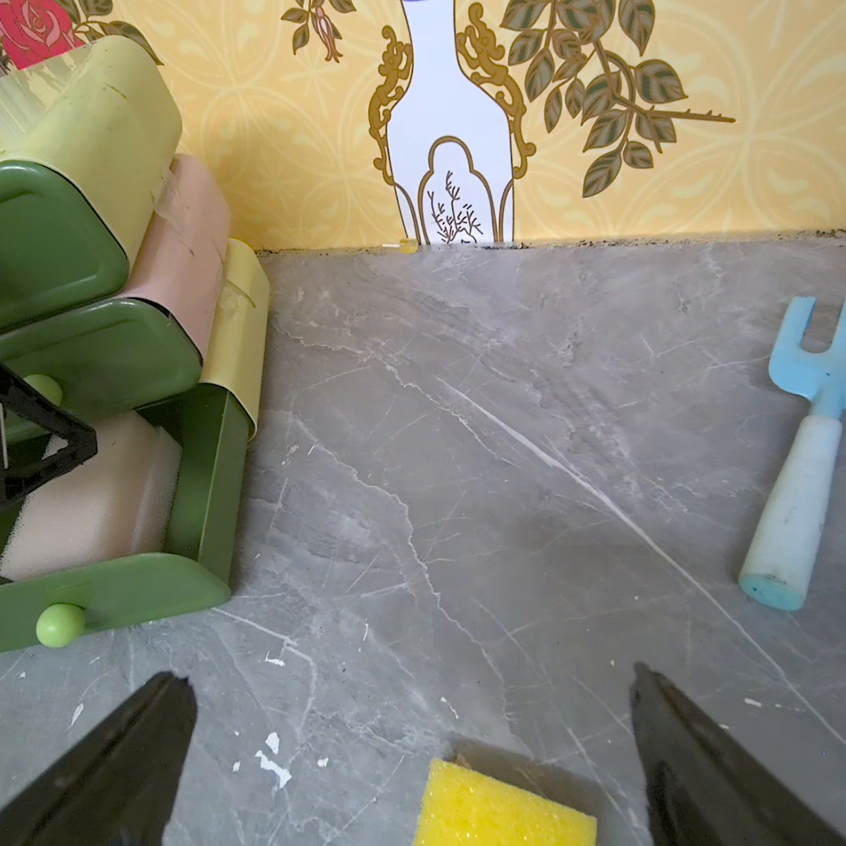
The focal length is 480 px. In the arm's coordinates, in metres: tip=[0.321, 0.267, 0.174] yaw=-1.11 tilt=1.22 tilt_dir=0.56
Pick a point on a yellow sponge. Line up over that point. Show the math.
Yellow sponge: at (478, 812)
Spot straight below the gripper: (490, 803)
Error right in the image ≈ -0.006 m
Error up in the image ≈ -0.003 m
Image right, in the arm's axes = (cos(yaw), sin(yaw)) = (cos(-1.11), sin(-1.11)) = (0.445, -0.896)
Image up, in the arm's axes = (-sin(yaw), cos(yaw)) = (0.896, 0.445)
Move = error right * image right + error up * image up = -0.006 * (0.445, -0.896) + (-0.003) * (0.896, 0.445) = (-0.005, 0.004) m
New position = tip + move = (0.321, 0.267) + (-0.005, 0.004) = (0.316, 0.271) m
Distance to move = sqrt((-0.005)^2 + 0.004^2) = 0.006 m
Lined up to begin with (within 0.02 m)? 0.006 < 0.02, so yes
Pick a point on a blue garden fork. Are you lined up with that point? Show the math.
Blue garden fork: at (830, 377)
Spot straight below the gripper: (490, 803)
Error right in the image ≈ 0.215 m
Error up in the image ≈ 0.177 m
Image right, in the arm's axes = (cos(yaw), sin(yaw)) = (cos(-1.11), sin(-1.11)) = (0.445, -0.896)
Image up, in the arm's axes = (-sin(yaw), cos(yaw)) = (0.896, 0.445)
Move = error right * image right + error up * image up = 0.215 * (0.445, -0.896) + 0.177 * (0.896, 0.445) = (0.254, -0.114) m
New position = tip + move = (0.321, 0.267) + (0.254, -0.114) = (0.575, 0.153) m
Distance to move = sqrt(0.254^2 + (-0.114)^2) = 0.278 m
Lined up (within 0.02 m)? 0.278 >= 0.02, so no
